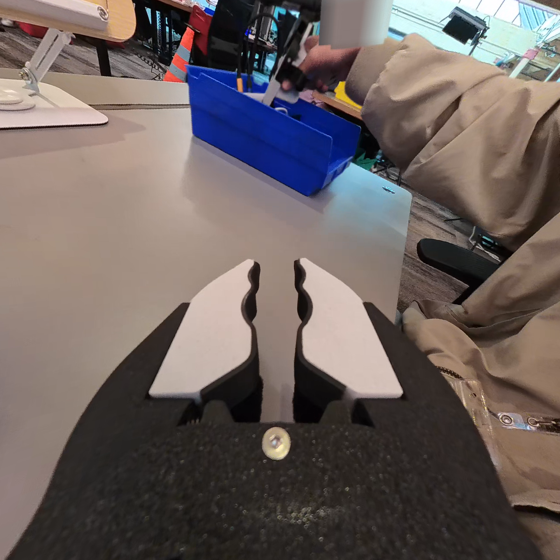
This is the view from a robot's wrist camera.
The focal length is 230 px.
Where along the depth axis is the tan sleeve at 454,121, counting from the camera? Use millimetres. 331 mm
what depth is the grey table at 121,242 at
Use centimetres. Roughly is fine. 23 cm
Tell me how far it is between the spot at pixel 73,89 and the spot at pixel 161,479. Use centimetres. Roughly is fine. 66 cm
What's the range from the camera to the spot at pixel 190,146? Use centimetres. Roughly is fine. 42 cm
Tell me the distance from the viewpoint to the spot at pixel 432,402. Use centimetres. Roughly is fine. 6 cm
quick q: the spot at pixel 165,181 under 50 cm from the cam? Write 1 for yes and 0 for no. 1
